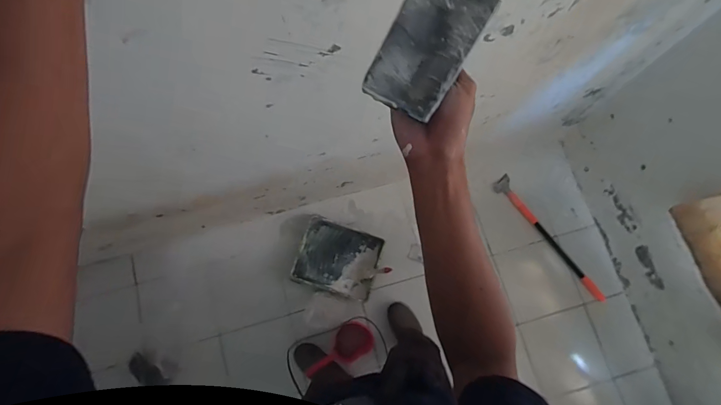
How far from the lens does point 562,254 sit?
1631mm

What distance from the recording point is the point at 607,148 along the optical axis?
143.1 centimetres

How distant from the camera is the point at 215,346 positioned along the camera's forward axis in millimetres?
1456

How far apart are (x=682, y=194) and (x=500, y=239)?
650 millimetres

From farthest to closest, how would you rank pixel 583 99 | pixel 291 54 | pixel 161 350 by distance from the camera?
pixel 161 350
pixel 583 99
pixel 291 54

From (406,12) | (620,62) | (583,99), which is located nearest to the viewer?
(406,12)

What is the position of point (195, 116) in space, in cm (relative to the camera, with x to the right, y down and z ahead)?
(-36.3, -18.8, 80.2)

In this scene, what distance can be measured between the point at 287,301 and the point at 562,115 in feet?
4.49

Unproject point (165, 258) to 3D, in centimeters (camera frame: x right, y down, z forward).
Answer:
(-82.0, 23.5, 153.6)

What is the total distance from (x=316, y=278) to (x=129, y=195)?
0.78 metres

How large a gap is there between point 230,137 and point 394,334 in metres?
1.01

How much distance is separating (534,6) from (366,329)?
1.15 m

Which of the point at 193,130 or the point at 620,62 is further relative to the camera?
the point at 620,62

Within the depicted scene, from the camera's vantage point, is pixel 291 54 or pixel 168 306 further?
pixel 168 306

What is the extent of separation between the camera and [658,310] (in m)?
1.42

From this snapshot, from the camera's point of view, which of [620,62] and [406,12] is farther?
[620,62]

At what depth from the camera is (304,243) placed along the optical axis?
1540 mm

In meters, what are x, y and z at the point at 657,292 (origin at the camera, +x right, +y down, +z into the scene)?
(1.149, 0.347, 1.415)

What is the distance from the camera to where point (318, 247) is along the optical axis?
1527 mm

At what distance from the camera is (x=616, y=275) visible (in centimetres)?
152.7

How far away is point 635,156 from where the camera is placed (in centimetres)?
132.5

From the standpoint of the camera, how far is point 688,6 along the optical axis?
88.5 cm

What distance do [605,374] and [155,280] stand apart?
2.02 m
